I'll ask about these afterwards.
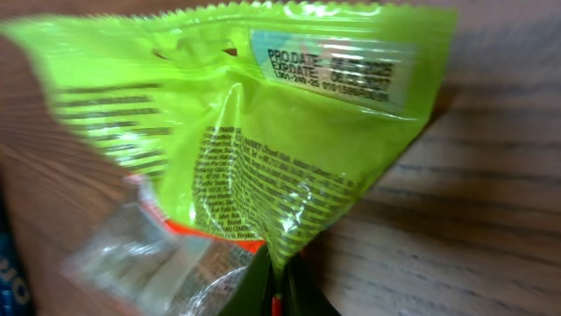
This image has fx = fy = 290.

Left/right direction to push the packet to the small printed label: right.
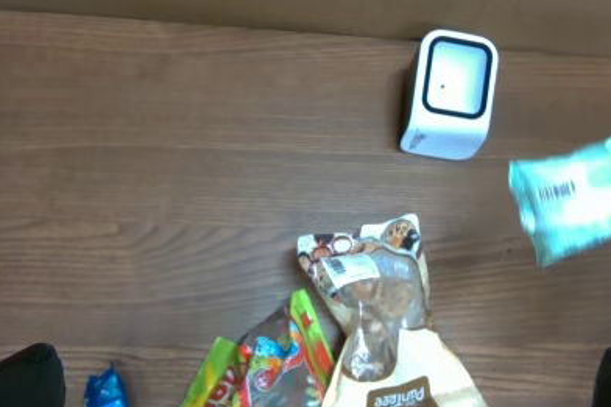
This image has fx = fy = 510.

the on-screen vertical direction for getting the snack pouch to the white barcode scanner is up
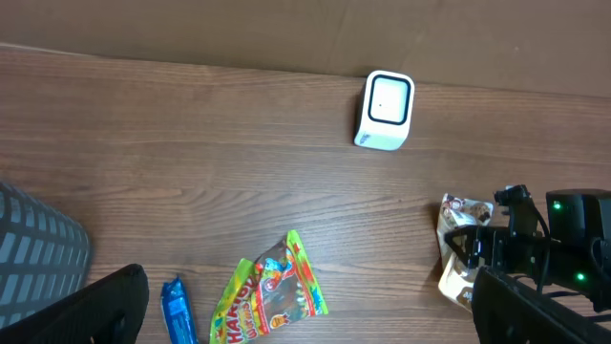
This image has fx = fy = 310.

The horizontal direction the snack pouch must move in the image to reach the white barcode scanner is right.
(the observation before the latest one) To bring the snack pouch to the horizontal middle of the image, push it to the left.
